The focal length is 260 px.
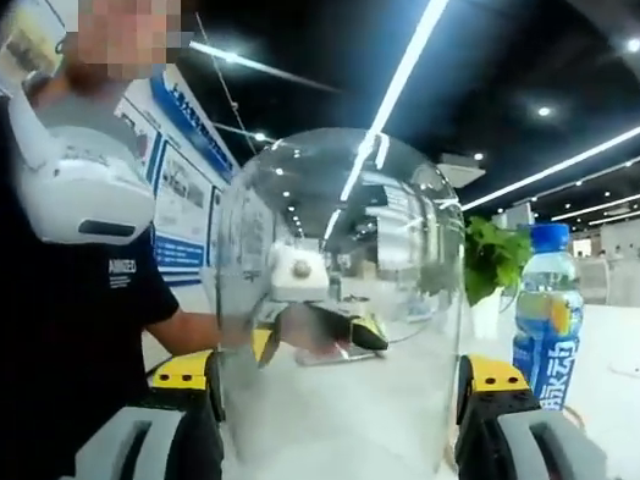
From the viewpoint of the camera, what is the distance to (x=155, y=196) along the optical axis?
5.711 feet

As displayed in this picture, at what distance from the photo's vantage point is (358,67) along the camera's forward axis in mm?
2159

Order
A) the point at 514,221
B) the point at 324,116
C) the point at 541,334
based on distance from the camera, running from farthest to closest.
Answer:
the point at 514,221 → the point at 324,116 → the point at 541,334

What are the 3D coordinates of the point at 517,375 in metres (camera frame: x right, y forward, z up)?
(0.075, 0.068, -0.054)

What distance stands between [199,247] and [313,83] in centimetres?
219.8

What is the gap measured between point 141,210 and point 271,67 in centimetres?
269.5

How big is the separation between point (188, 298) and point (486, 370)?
272.9cm

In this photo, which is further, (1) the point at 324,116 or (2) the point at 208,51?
(1) the point at 324,116

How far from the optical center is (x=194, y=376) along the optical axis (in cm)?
7.9

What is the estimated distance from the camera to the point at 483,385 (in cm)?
6.8

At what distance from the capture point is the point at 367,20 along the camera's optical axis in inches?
61.22

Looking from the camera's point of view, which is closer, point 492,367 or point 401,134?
point 492,367

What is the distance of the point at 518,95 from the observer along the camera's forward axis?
6.266 feet

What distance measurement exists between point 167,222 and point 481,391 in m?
2.365

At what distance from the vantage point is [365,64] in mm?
2091

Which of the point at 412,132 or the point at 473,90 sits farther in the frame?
the point at 412,132

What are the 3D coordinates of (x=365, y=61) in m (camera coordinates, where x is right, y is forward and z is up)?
(0.417, 2.056, 1.741)

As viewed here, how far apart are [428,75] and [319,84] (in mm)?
1182

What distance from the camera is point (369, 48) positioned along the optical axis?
1.879m

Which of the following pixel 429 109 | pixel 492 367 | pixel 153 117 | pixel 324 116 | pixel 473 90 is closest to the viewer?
pixel 492 367

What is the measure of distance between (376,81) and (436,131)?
1213 mm

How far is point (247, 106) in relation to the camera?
2.926 metres

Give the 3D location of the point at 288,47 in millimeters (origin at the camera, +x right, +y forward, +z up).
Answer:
(-336, 1954, 1835)
